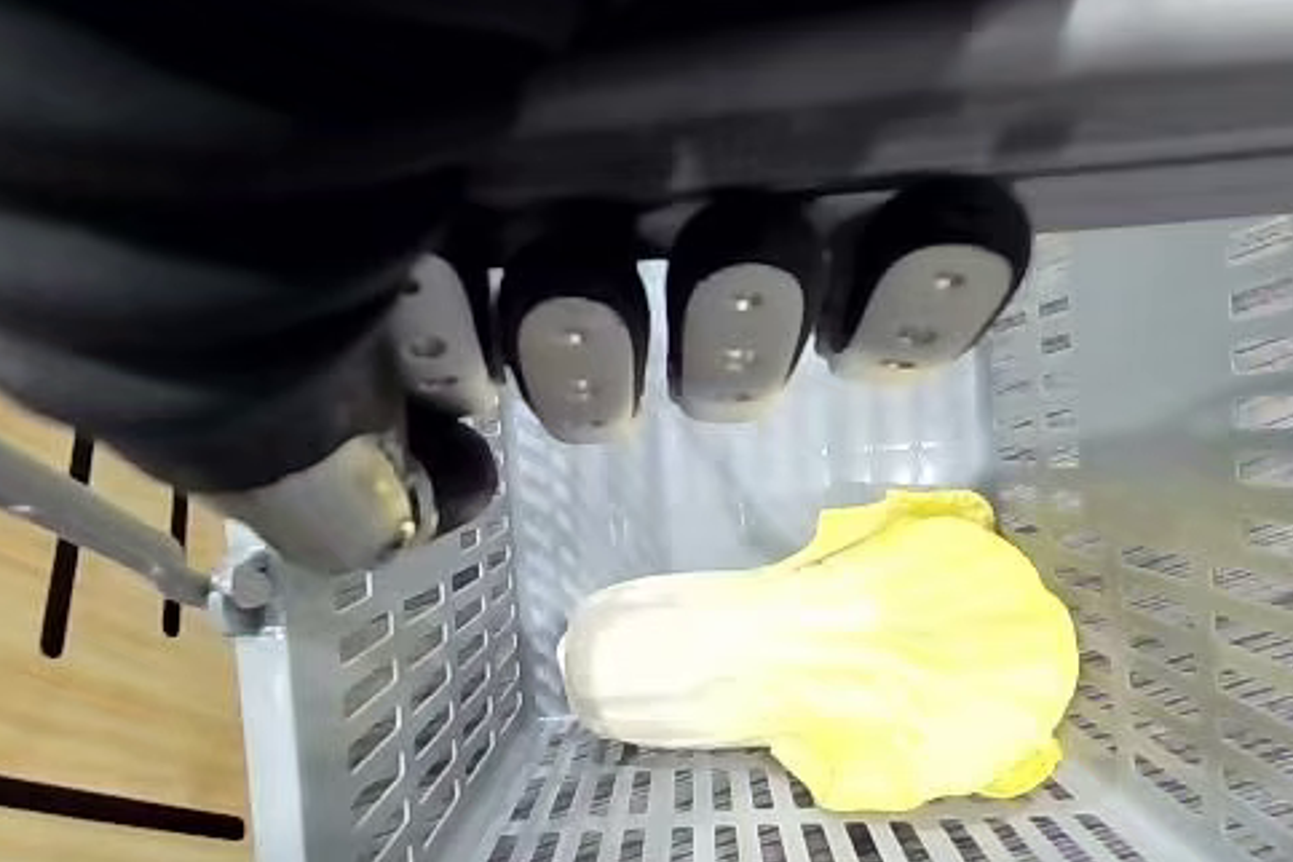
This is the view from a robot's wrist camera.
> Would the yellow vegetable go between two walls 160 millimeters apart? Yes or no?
Yes.
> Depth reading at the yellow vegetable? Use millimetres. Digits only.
304
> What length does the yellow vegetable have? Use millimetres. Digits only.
194
